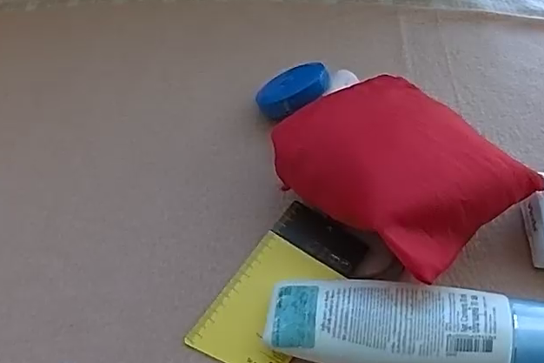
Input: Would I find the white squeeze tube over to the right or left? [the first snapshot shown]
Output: right
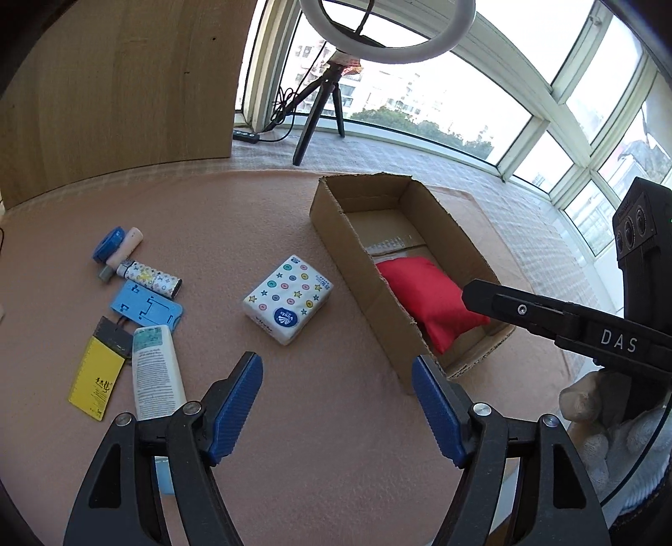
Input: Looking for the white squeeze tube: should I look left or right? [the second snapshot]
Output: left
